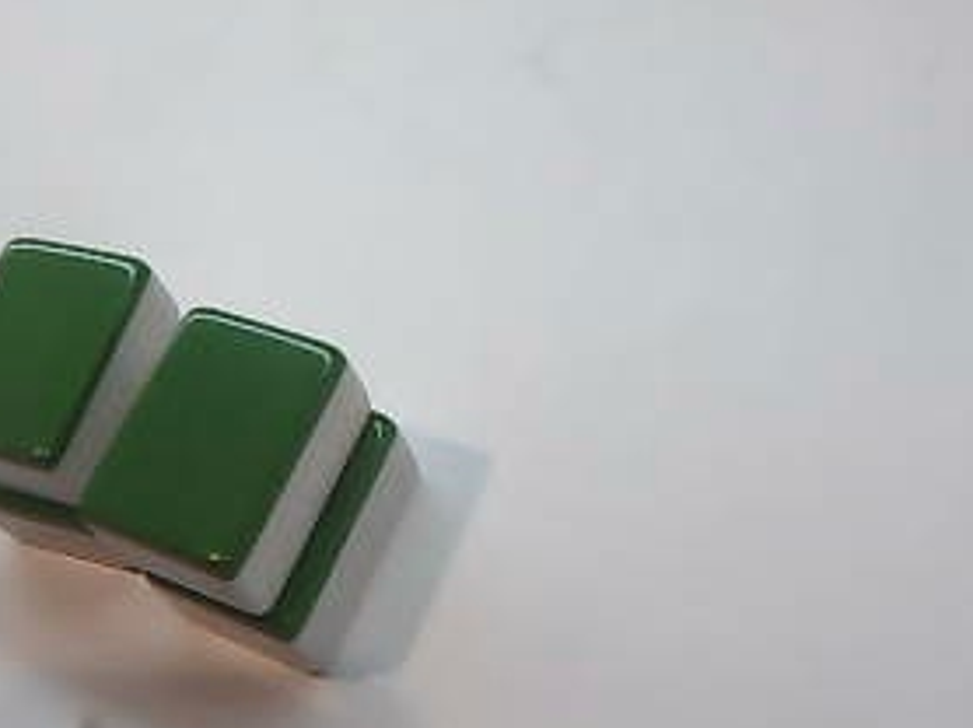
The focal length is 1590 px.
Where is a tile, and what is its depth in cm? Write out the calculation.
Pixel: (211, 484)
Edge pixels: (166, 577), (288, 332)
Size in the image = sqrt((288 - 166)^2 + (577 - 332)^2) = 274 px
Physical size ≈ 4.5 cm
Depth = focal length * physical size / size in the image = 1590 * 4.5 / 274 = 26.1 cm
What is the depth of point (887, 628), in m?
0.255
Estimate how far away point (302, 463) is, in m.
0.259
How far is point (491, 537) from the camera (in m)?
0.286
